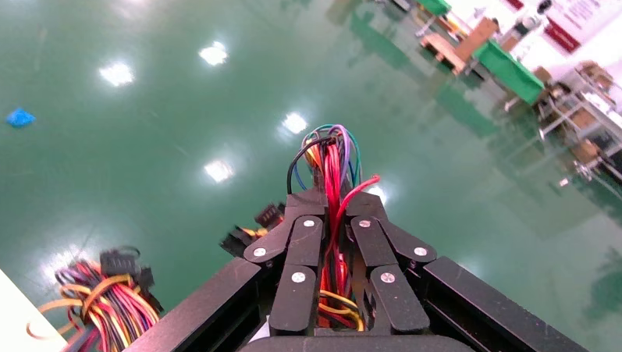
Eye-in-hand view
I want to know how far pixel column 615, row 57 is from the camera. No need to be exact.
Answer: Approx. 3.4 m.
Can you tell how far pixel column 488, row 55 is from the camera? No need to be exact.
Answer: Approx. 3.2 m.
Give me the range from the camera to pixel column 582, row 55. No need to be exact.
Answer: Approx. 3.5 m.
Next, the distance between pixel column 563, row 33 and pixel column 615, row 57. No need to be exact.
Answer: Approx. 0.5 m.
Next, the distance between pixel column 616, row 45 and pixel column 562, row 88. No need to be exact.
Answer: Approx. 0.6 m.
